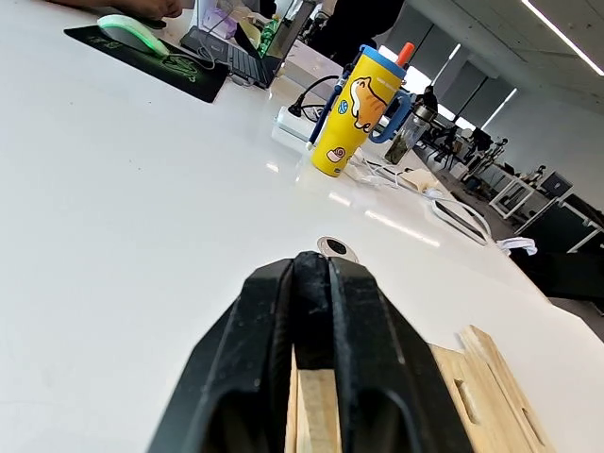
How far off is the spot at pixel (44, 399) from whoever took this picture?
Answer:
About 0.133 meters from the camera.
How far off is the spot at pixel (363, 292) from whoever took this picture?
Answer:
About 0.071 meters from the camera.
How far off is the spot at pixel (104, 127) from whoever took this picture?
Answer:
About 0.317 meters from the camera.
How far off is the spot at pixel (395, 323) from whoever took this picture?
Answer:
About 0.064 meters from the camera.
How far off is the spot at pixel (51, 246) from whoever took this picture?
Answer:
About 0.189 meters from the camera.
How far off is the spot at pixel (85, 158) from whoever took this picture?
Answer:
About 0.267 meters from the camera.
